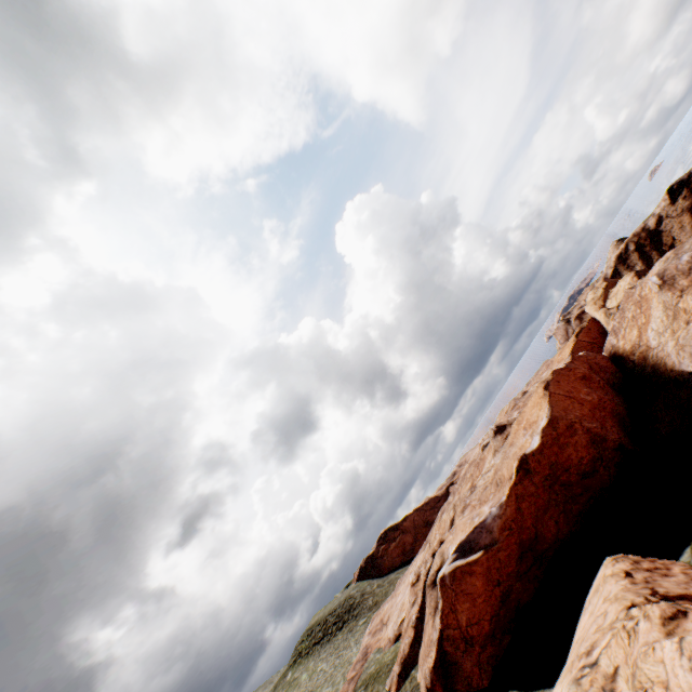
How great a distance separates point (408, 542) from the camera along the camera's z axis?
66.2m

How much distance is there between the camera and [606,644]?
1314 cm

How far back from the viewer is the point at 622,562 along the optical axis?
18.1 meters

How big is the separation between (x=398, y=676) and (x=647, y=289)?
46257 millimetres

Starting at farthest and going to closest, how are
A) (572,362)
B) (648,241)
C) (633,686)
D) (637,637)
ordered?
(648,241), (572,362), (637,637), (633,686)

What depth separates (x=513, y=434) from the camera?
36.4 meters

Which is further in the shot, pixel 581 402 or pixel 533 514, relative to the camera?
pixel 581 402

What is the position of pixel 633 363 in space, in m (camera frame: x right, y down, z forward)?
(33.68, 2.09, 40.59)

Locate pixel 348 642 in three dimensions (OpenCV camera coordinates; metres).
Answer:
(0.36, 39.86, 46.47)

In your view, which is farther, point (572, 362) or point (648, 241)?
point (648, 241)

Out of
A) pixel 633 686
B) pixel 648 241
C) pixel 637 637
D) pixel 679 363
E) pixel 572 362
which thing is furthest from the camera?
pixel 648 241

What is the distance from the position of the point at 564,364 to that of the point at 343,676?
41.3 meters

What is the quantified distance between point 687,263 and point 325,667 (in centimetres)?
6123

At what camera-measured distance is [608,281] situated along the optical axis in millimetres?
61188

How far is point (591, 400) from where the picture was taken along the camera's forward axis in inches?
1293

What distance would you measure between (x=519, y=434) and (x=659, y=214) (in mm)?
51607

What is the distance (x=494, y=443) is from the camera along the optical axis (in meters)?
50.0

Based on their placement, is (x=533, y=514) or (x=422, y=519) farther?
(x=422, y=519)

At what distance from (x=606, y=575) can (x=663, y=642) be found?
823 cm

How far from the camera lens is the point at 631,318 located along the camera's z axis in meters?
41.7

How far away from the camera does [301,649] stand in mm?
55469

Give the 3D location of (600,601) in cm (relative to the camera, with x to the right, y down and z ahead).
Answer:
(1173, 1178, 1594)

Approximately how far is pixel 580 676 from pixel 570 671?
1.23 m
